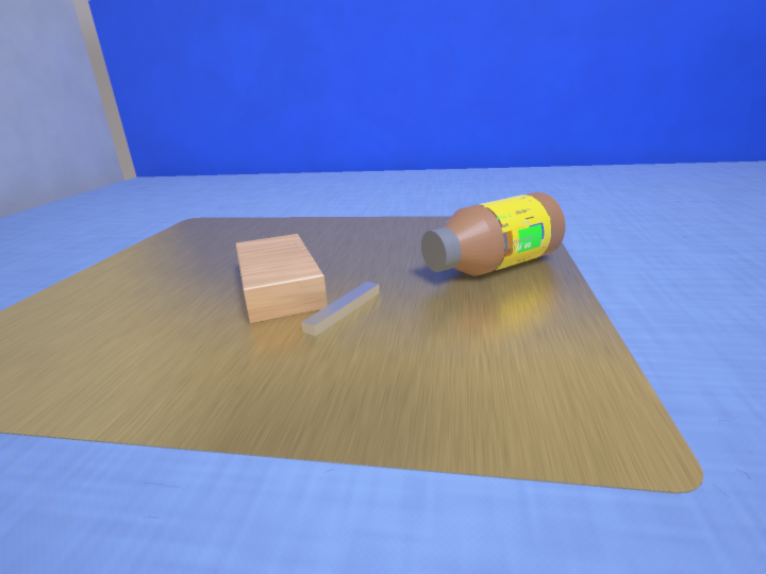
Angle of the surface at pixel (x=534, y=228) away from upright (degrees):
20
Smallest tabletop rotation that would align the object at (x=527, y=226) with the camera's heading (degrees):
61
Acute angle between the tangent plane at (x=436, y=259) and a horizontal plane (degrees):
90
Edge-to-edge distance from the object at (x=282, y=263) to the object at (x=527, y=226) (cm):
7.7
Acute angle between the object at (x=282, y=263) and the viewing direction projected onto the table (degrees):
18
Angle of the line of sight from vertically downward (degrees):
66
